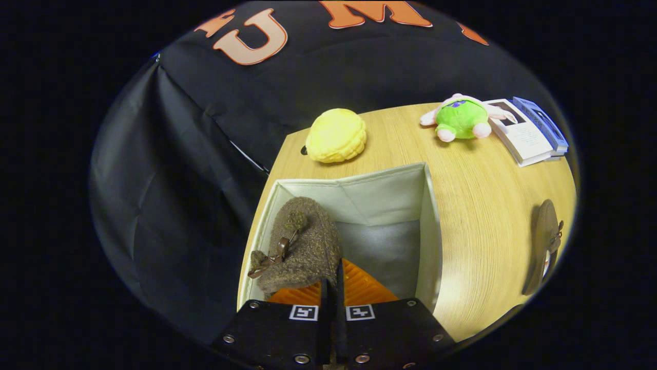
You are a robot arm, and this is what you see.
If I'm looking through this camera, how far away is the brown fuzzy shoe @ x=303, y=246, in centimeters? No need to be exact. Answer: 13 cm
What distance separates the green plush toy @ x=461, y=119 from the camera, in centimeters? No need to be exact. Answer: 24 cm
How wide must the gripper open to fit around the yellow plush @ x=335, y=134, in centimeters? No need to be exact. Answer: 15 cm
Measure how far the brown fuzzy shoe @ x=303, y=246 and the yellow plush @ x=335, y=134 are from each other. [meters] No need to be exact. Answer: 0.31 m
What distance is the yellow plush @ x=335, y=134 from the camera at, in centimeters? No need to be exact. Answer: 37 cm
